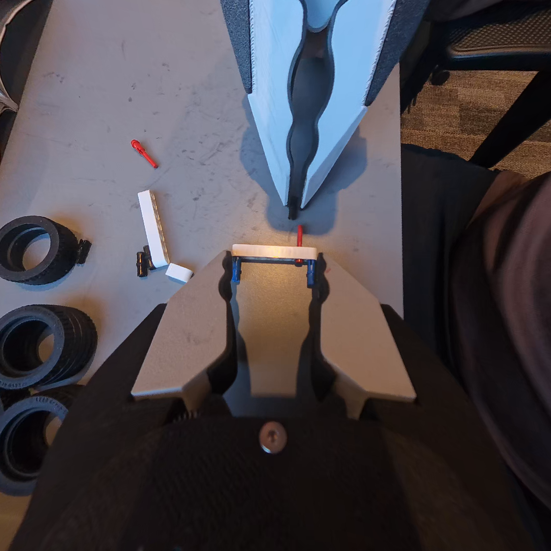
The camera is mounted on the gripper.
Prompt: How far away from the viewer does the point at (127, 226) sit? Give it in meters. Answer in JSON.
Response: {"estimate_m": 0.158}

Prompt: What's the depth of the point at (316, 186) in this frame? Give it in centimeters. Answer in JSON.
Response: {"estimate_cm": 14.9}

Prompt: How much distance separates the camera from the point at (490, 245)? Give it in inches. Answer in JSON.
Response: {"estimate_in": 7.9}

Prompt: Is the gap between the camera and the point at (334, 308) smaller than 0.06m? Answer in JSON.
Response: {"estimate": false}

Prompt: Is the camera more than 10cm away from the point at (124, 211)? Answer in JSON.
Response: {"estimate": true}

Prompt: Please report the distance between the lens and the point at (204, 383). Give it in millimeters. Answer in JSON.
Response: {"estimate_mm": 66}

